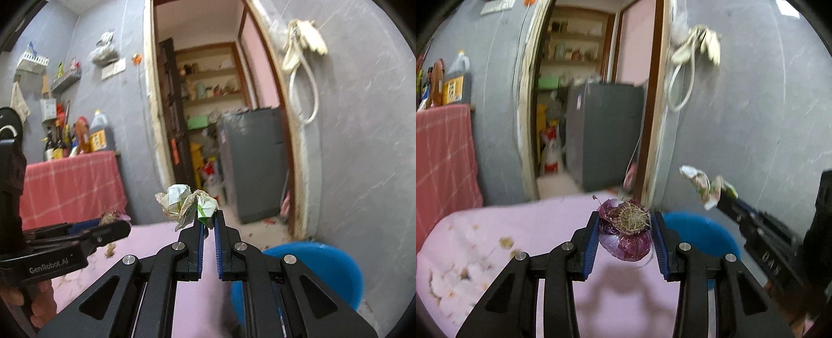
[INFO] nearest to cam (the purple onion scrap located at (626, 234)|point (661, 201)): The purple onion scrap located at (626, 234).
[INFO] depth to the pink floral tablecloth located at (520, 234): 20.6cm.
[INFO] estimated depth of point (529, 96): 52.4cm.
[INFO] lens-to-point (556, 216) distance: 26.1cm.
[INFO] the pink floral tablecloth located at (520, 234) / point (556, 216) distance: 7.6cm.
